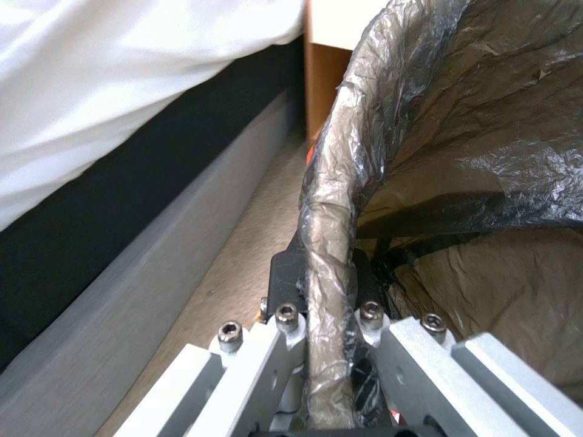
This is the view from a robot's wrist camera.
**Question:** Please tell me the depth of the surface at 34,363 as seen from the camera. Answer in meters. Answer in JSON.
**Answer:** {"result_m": 0.34}

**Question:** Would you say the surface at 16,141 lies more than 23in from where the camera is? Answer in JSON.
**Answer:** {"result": false}

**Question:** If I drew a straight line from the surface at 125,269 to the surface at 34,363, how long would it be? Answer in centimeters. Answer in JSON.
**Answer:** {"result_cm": 12}

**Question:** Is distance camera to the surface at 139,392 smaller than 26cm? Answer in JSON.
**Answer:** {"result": false}

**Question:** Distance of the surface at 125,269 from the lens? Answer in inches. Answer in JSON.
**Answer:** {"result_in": 16}

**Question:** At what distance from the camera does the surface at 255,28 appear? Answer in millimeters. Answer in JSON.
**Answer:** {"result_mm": 502}

